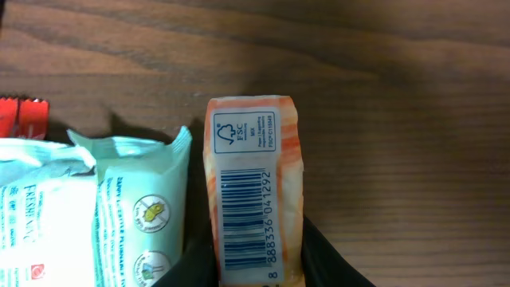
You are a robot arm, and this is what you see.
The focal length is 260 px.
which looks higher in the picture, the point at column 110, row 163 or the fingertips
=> the point at column 110, row 163
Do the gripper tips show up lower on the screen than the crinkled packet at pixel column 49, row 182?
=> yes
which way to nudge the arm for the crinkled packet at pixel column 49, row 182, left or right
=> left
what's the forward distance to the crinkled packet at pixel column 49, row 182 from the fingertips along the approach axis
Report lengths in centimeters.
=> 0.5
